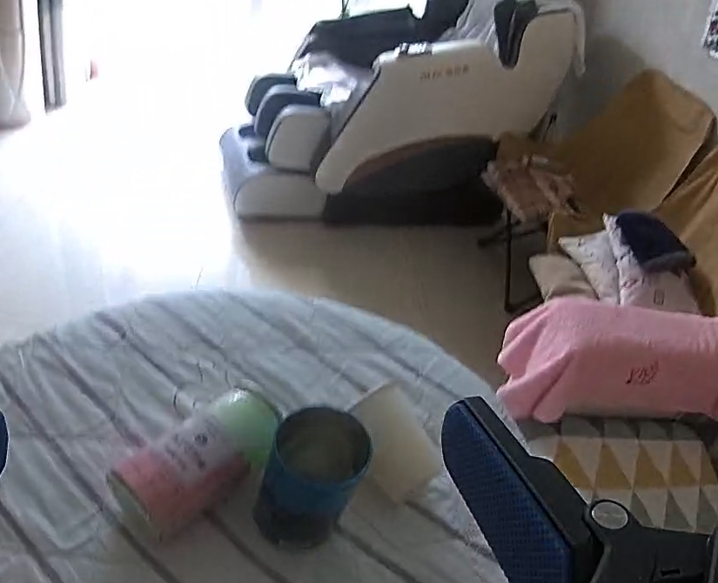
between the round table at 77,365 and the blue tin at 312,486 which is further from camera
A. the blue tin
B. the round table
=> B. the round table
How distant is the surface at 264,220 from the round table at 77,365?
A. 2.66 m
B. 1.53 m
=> B. 1.53 m
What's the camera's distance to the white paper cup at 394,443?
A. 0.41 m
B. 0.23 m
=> A. 0.41 m
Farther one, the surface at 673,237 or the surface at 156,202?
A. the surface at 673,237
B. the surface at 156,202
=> B. the surface at 156,202
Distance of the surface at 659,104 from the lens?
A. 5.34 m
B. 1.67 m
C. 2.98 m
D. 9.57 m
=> B. 1.67 m
